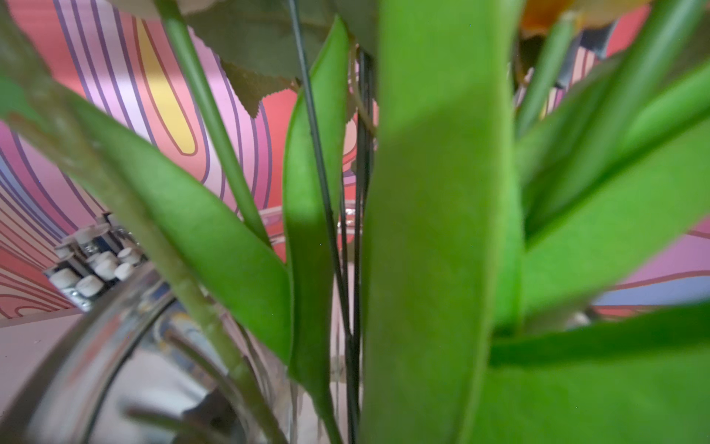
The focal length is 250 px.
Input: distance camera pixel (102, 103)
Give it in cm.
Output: 27.9 cm
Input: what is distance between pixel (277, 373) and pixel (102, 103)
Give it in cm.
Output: 36.1 cm
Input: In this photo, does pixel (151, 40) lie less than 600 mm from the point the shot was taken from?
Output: yes
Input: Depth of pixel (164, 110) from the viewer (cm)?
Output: 29.5 cm
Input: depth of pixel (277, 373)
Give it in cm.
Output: 8.1 cm
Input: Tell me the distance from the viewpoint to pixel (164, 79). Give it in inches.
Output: 11.2 in
